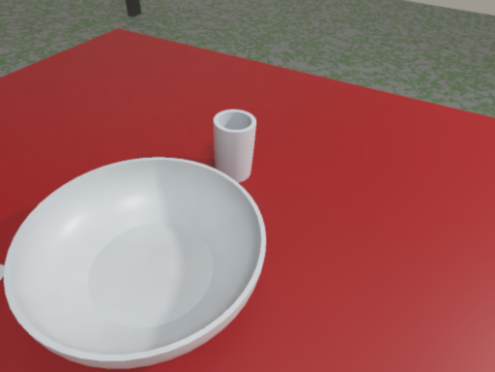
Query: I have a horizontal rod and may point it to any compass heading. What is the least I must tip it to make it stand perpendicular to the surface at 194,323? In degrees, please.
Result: 59 deg.
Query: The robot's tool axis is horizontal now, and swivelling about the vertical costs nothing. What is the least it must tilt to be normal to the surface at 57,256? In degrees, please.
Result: 50 deg.
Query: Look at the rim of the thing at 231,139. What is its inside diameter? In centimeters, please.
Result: 3.2 centimeters.
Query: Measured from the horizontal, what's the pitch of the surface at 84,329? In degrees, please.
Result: 33 deg.
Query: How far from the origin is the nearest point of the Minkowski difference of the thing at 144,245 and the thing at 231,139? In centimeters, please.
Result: 3.6 centimeters.
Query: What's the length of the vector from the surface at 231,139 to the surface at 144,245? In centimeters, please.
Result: 12.0 centimeters.
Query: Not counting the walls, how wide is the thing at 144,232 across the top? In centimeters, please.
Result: 16.2 centimeters.
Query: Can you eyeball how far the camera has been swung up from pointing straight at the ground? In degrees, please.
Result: 48 deg.
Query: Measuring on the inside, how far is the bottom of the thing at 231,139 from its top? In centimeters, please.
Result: 6.0 centimeters.
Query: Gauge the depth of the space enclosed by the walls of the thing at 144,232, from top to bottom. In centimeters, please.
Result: 4.3 centimeters.
